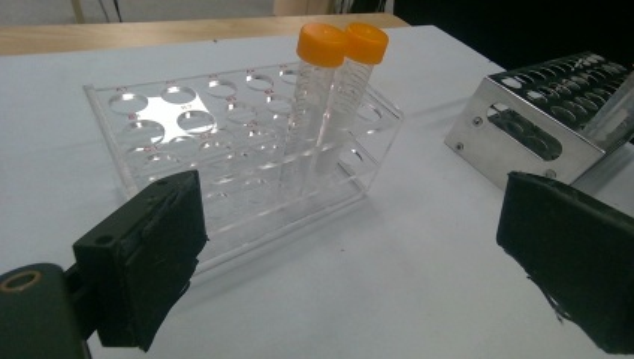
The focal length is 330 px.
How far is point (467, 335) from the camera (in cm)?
18.8
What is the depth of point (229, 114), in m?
0.17
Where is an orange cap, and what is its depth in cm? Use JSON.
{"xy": [322, 41], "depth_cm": 13.1}
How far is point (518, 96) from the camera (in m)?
0.25
